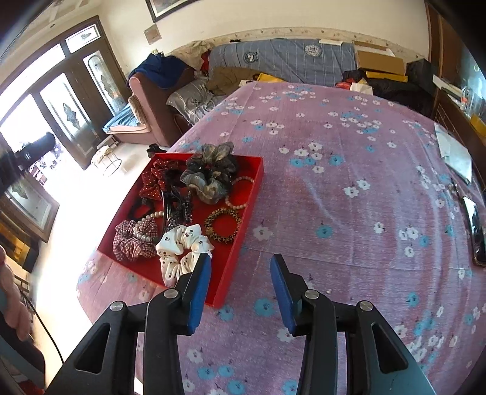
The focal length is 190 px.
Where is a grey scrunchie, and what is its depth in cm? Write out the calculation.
Position in the image: (209, 171)
Edges: (195, 192), (232, 152)
Span in pixels = √((232 − 195)² + (192 − 152)²) = 54 px
Physical span ≈ 8.5 cm
Distance = focal length × physical span ÷ span in pixels = 190 × 8.5 ÷ 54 = 29.9 cm
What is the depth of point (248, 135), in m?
0.404
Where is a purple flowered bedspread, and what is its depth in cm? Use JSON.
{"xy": [349, 188], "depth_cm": 27.1}
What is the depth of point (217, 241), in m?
0.262
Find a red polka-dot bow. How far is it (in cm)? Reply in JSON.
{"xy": [153, 180], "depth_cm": 32.4}
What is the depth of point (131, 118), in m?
1.874
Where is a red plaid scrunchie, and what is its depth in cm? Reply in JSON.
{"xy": [132, 241], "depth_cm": 24.7}
